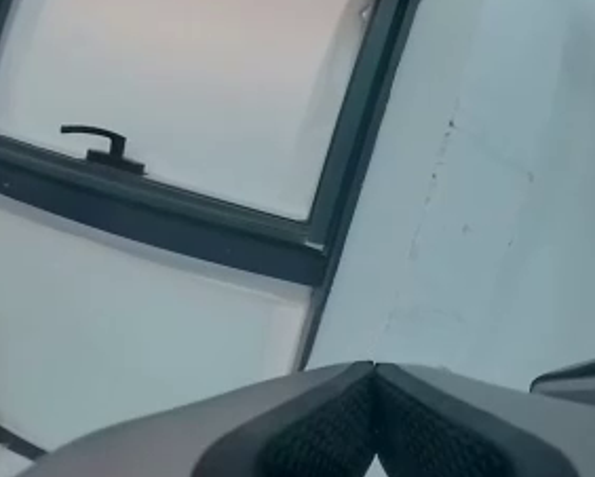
- farther one between point x=589, y=241 and point x=174, y=226: point x=174, y=226
- estimated depth of point x=228, y=45: 0.53 m
- depth excess of point x=159, y=193 over point x=553, y=150: 0.28 m
- point x=100, y=298 distance from lens: 0.64 m
- point x=167, y=342 depth: 0.66 m
